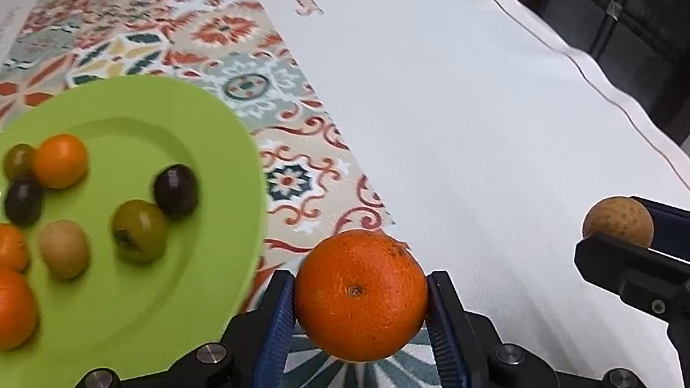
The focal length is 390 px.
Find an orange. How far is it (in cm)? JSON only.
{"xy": [358, 287], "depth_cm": 10.1}
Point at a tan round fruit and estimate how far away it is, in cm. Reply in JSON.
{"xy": [62, 238], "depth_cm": 14.2}
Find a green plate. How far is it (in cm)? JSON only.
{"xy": [133, 319], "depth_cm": 14.6}
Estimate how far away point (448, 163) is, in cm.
23.5
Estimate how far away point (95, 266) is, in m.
0.160
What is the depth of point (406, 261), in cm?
11.0
